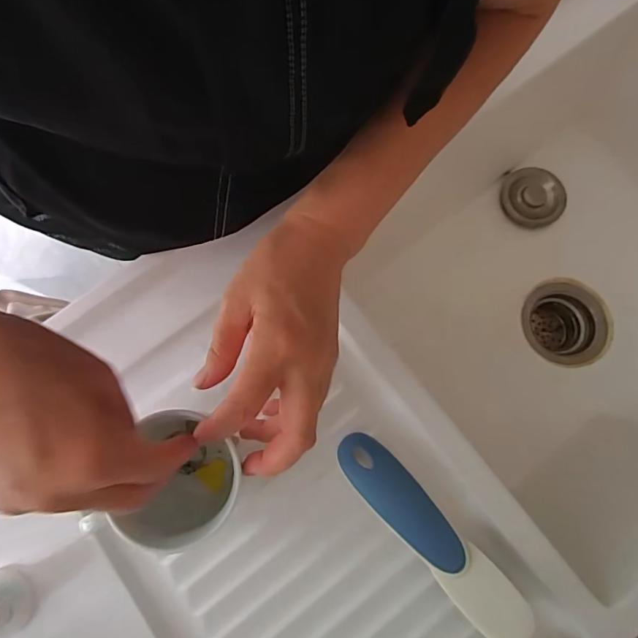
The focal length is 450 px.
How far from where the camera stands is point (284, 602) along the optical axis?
1.134ft

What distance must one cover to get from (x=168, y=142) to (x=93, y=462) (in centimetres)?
16.3

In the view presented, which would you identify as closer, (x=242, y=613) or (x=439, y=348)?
(x=242, y=613)

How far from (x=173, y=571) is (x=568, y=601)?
0.947 ft

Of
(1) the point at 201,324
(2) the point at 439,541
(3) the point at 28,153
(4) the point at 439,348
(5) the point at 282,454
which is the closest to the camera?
(5) the point at 282,454

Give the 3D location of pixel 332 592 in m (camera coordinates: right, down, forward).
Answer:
(0.008, 0.204, 0.346)

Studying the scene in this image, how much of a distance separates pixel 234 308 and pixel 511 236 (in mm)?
486

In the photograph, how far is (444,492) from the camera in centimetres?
36.5

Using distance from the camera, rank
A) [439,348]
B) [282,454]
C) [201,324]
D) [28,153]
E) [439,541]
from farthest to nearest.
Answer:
[439,348] > [201,324] > [439,541] > [28,153] > [282,454]

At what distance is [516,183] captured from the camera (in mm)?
613

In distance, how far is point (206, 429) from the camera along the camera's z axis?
9.88 inches

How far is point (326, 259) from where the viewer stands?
0.283 meters

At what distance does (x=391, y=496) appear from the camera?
1.107 ft

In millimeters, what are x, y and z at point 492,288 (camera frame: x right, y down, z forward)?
(229, -43, 613)

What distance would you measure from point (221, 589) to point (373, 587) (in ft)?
0.374

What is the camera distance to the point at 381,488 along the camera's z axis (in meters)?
0.340

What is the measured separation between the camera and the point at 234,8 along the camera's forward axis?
0.168 meters

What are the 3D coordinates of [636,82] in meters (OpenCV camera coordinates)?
(0.419, -0.316, 0.606)

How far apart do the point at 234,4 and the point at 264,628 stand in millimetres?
392

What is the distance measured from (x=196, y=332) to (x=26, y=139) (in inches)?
7.35

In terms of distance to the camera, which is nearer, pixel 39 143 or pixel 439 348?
pixel 39 143

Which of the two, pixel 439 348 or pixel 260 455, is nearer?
pixel 260 455

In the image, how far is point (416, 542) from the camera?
329 millimetres
